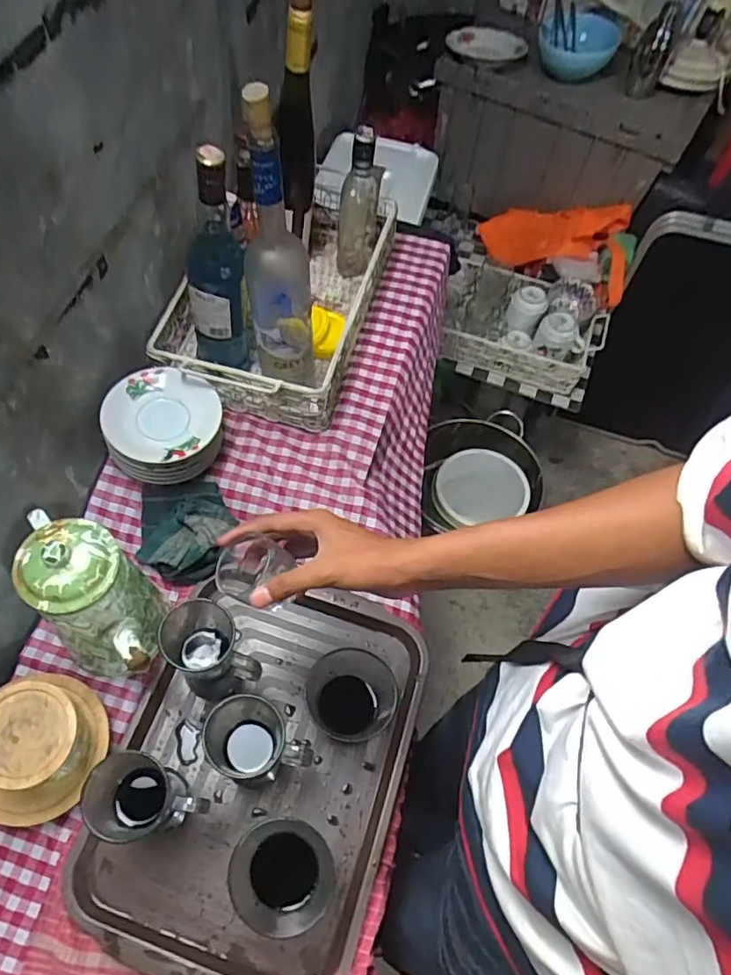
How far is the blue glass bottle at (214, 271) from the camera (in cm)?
69.4
